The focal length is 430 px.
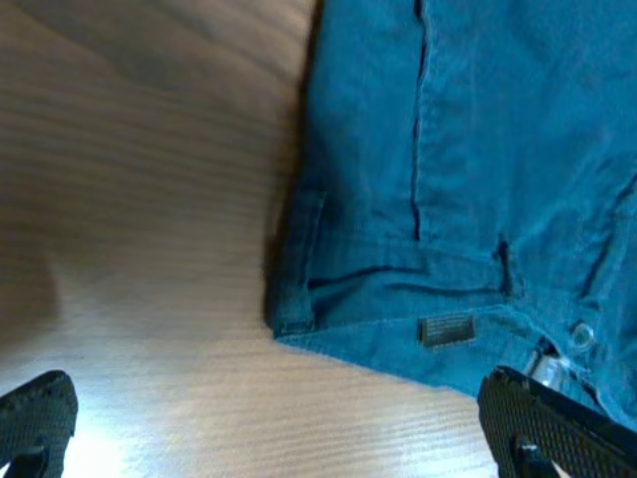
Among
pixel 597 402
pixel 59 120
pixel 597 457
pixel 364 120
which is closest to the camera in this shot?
pixel 597 457

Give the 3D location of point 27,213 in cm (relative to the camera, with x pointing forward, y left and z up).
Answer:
(10.1, 7.3, 0.7)

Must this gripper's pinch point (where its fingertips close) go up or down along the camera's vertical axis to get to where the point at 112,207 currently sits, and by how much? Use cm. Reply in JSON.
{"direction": "up", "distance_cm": 4.3}

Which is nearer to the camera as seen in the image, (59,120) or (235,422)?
(59,120)

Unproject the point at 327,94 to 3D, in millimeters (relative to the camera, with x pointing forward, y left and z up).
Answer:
(155, -3, 51)

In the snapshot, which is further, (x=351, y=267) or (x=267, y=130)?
(x=351, y=267)

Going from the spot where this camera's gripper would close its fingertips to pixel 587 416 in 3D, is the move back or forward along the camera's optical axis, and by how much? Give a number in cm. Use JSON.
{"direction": "back", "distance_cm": 2.2}

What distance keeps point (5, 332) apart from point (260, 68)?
0.350ft

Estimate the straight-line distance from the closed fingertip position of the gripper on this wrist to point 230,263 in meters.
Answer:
0.05

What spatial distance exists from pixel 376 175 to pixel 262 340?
7.7cm

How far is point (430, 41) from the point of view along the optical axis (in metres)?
0.18

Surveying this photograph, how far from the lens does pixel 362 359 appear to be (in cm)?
17.5

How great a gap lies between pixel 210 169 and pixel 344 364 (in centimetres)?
9.2

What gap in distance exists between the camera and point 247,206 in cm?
14.0

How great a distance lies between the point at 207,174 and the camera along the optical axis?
0.13 metres

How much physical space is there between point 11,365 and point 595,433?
12.2 centimetres

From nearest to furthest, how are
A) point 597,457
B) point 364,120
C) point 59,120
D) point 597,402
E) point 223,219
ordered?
point 597,457 → point 59,120 → point 223,219 → point 364,120 → point 597,402

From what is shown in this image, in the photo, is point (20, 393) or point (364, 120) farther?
point (364, 120)

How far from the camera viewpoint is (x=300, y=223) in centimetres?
15.2

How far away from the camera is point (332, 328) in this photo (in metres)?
0.16

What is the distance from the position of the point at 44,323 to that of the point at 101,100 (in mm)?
61

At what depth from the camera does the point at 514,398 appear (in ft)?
0.28

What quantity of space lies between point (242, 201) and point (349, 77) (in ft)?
0.20

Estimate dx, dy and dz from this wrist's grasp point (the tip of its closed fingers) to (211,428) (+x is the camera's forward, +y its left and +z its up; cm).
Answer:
(4.1, 2.5, -2.7)

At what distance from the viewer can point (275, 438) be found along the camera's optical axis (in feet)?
0.50

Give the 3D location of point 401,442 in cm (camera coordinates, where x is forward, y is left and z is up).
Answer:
(19.4, -3.6, -9.0)

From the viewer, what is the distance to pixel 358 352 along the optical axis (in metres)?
0.17
